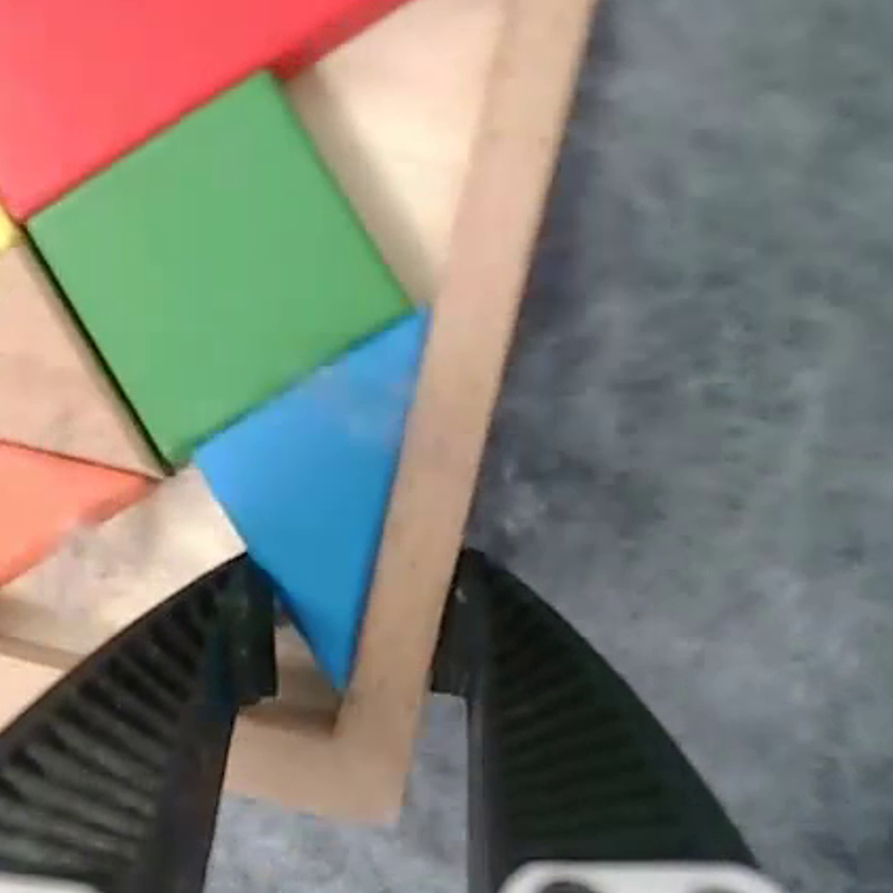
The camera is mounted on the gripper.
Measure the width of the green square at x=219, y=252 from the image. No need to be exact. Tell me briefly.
For the green square at x=219, y=252, the width is 4 centimeters.

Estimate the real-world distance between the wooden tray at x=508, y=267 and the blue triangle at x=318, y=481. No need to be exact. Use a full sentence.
The distance from the wooden tray at x=508, y=267 to the blue triangle at x=318, y=481 is 4 centimeters.

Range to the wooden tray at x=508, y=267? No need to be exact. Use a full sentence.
The distance from the camera to the wooden tray at x=508, y=267 comes out to 13 centimeters.

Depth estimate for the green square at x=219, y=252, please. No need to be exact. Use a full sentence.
The green square at x=219, y=252 is at a depth of 14 centimeters.

